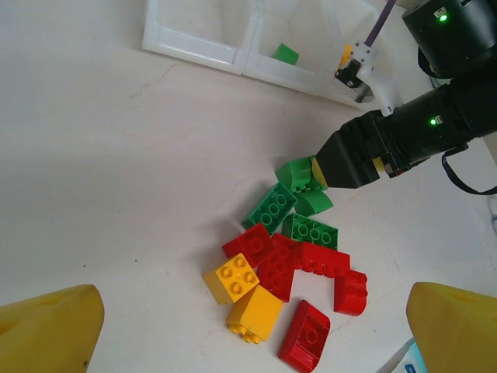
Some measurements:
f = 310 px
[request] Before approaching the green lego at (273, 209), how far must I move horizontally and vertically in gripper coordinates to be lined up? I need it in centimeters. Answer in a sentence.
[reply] It's 2.4 centimetres to the right and 9.4 centimetres down in the gripper's frame.
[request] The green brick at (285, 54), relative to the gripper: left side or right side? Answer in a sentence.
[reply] Compared with the jaws, the green brick at (285, 54) is off to the right.
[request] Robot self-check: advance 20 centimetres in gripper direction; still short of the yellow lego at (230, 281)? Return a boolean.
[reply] False
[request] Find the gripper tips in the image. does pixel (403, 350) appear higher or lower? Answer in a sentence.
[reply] In the image, pixel (403, 350) appears lower than the gripper tips.
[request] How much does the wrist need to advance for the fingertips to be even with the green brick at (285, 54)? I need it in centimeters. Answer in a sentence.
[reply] For the fingertips to be even with the green brick at (285, 54), the arm must advance 39.1 centimetres.
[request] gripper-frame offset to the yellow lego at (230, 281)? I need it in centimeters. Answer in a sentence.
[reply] Move the gripper 1.8 centimetres to the left, 11.5 centimetres down and 13.1 centimetres forward.
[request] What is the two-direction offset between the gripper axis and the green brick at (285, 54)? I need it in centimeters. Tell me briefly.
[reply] You'd move 4.6 centimetres to the right and 5.3 centimetres up.
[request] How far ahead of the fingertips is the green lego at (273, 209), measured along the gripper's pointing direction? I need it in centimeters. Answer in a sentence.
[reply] Depth-wise, along the approach, the green lego at (273, 209) lies in front of the fingers by 21.8 centimetres.
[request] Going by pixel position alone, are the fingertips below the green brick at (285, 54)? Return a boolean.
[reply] True.
